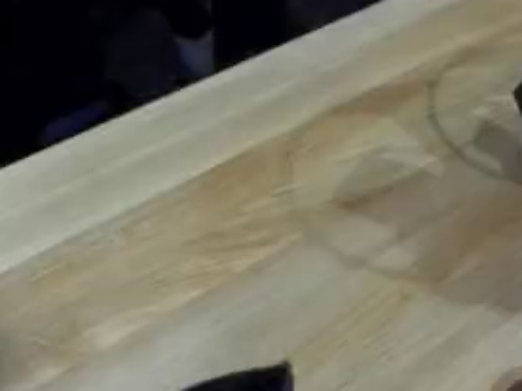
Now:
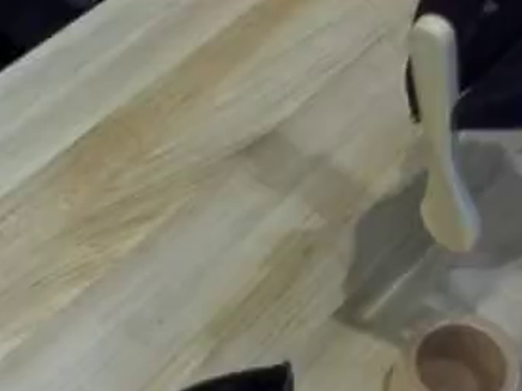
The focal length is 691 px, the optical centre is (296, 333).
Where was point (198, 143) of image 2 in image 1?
[320, 188]
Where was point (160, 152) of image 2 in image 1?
[285, 190]
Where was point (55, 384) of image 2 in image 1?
[163, 371]
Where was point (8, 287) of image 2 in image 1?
[134, 280]
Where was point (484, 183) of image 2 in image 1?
out of view
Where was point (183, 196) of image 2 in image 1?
[300, 230]
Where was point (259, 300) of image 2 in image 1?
[355, 332]
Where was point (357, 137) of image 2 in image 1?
[464, 207]
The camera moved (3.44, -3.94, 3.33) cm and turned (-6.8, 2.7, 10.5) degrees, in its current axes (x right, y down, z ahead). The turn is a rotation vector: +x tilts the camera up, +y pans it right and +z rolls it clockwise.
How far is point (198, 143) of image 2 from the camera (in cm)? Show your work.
Same point in image 1: (320, 188)
Lens distortion: small
With the camera's turn undone = (320, 188) rotated by (6.8, -2.7, -10.5) degrees = (252, 101)
Parallax in x = 252 - 198 = 54 px
Pixels from centre = 252 - 296 = -44 px
Depth = (focal length · move right - pixels from centre · move ahead) / parallax = (691 · 3.44 - (-44) · 3.33) / 54 = (2377.04 - (-146.52)) / 54 = 2523.56 / 54 = 46.7 cm
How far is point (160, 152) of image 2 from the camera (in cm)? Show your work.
Same point in image 1: (285, 190)
Lens distortion: small
With the camera's turn undone = (285, 190) rotated by (6.8, -2.7, -10.5) degrees = (217, 109)
Parallax in x = 217 - 160 = 57 px
Pixels from centre = 217 - 296 = -79 px
Depth = (focal length · move right - pixels from centre · move ahead) / parallax = (691 · 3.44 - (-79) · 3.33) / 57 = (2377.04 - (-263.07)) / 57 = 2640.11 / 57 = 46.3 cm
